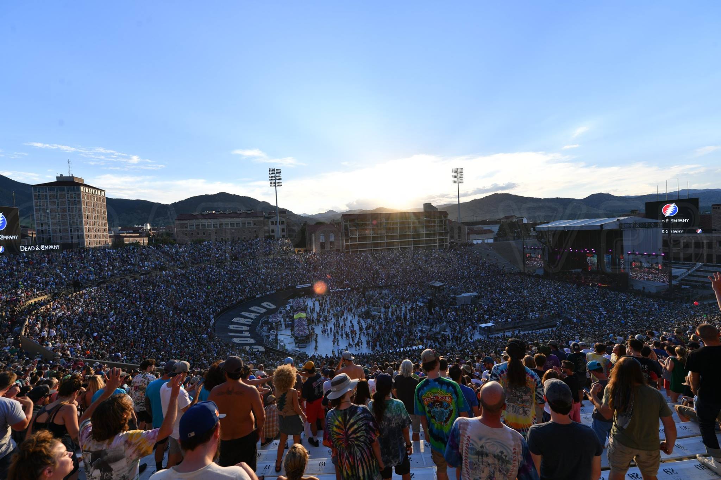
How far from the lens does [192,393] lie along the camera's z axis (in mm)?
6031

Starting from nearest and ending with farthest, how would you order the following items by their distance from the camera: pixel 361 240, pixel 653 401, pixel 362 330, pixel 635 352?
pixel 653 401 < pixel 635 352 < pixel 362 330 < pixel 361 240

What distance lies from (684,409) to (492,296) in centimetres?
2886

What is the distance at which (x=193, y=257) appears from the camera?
126 ft

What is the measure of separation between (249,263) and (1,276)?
19.2 metres

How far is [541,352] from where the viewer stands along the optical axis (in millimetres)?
6215

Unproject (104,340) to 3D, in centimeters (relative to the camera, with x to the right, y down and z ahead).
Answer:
(-1311, 513, 1830)

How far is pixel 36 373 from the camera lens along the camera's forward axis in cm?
848

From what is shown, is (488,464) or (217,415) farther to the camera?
(488,464)

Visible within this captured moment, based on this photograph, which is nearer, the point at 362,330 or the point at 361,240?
the point at 362,330

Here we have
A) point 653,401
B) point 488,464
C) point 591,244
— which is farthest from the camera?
point 591,244

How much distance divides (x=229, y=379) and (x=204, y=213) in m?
80.9

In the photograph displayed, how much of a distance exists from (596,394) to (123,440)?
4.32 m

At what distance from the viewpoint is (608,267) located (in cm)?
4181

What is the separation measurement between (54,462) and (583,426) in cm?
349

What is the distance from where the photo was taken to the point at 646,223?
128 feet

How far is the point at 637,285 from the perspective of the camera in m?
36.7

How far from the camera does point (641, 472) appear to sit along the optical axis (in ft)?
11.4

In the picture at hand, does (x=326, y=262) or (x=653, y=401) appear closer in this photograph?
(x=653, y=401)

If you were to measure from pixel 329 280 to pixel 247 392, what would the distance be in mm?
35971

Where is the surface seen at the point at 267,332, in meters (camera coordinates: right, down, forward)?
(-6.89, 6.85, 26.56)

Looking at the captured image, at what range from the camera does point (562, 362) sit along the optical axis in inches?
216

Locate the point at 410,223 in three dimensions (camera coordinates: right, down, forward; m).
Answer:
(10.27, -3.48, 73.75)
